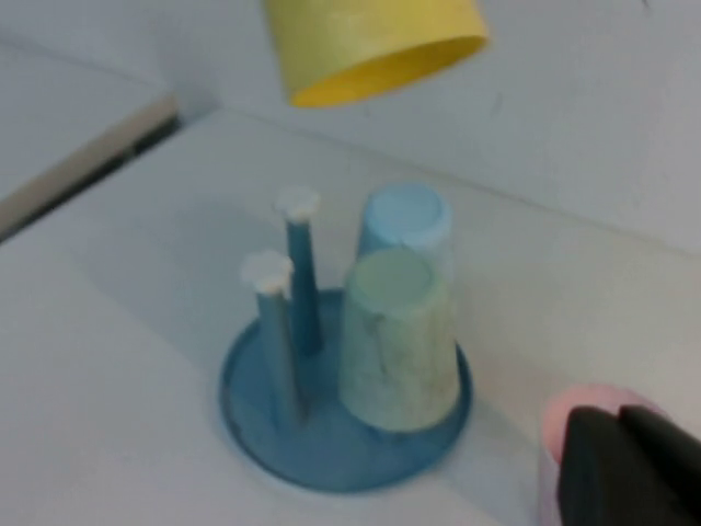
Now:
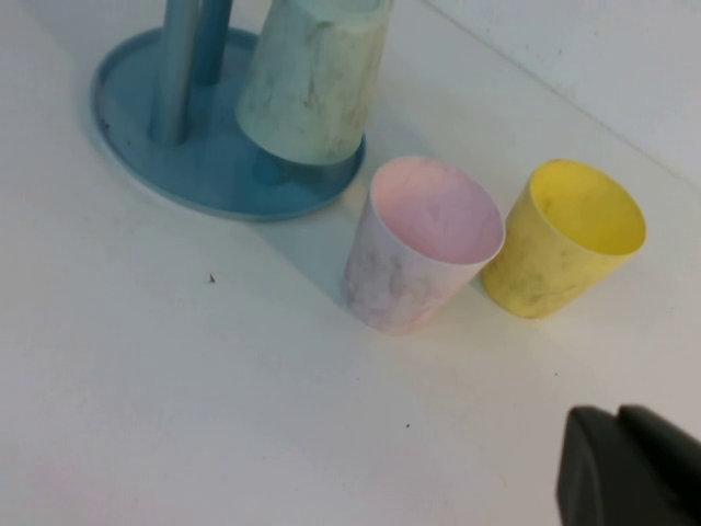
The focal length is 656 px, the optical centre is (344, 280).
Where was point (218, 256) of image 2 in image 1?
out of view
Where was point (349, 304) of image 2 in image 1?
out of view
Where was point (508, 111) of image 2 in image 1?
[604, 279]
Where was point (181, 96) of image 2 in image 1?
[288, 383]
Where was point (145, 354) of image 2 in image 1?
out of view
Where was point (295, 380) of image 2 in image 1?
out of view
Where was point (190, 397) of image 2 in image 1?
out of view
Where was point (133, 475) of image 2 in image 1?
out of view
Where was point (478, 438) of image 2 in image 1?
out of view
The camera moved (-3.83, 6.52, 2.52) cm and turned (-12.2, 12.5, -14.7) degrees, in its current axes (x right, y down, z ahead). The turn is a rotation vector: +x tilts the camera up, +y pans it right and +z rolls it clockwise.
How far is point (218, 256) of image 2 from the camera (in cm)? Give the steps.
In image 1: out of view, so can't triangulate
Depth ~ 39.6 cm
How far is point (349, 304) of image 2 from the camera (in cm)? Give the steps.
In image 1: out of view, so can't triangulate
Depth ~ 40.0 cm
